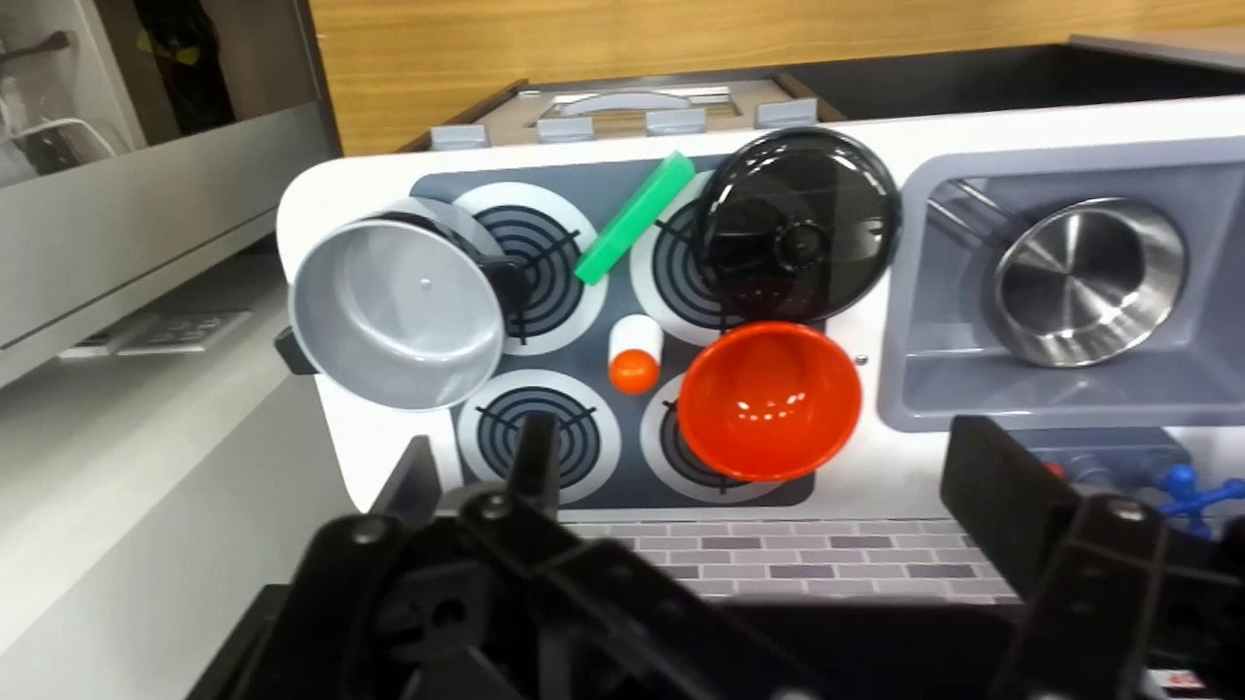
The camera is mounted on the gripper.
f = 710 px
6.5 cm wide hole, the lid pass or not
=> no
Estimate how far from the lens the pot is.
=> approximately 48.5 cm
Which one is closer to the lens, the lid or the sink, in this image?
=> the lid
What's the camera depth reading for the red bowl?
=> approximately 46.3 cm
